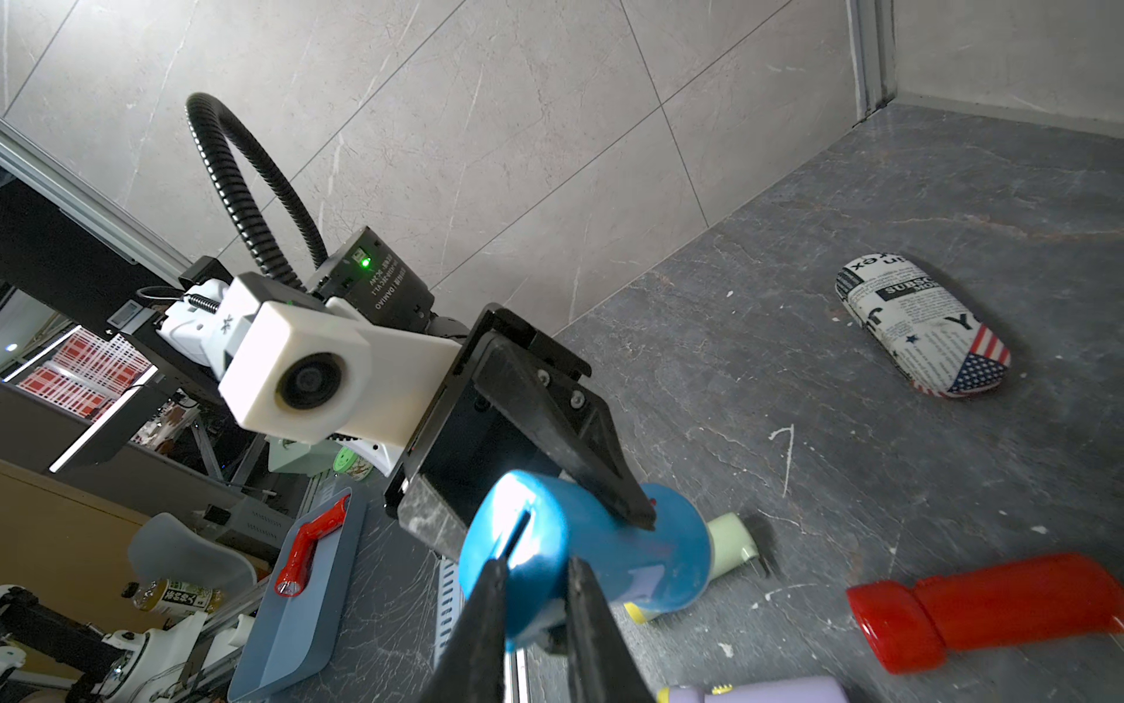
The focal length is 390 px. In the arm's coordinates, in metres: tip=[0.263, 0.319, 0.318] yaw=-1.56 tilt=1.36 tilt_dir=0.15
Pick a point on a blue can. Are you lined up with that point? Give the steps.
Blue can: pixel (650, 567)
Going straight down, the gripper lands at: (543, 576)
Error right in the image ≈ 0.013 m
Error up in the image ≈ 0.014 m
Image right, in the arm's axes = (cos(yaw), sin(yaw)) = (cos(-1.56), sin(-1.56)) = (0.011, -1.000)
Image up, in the arm's axes = (-sin(yaw), cos(yaw)) = (1.000, 0.011)
Move = error right · image right + error up · image up = 0.013 · (0.011, -1.000) + 0.014 · (1.000, 0.011) = (0.014, -0.013) m
New position = tip + move = (0.263, 0.319) + (0.014, -0.013) = (0.277, 0.306) m
Length of the move = √(0.014² + (-0.013)²) = 0.019 m
Lined up (within 0.02 m)? 0.019 < 0.02, so yes
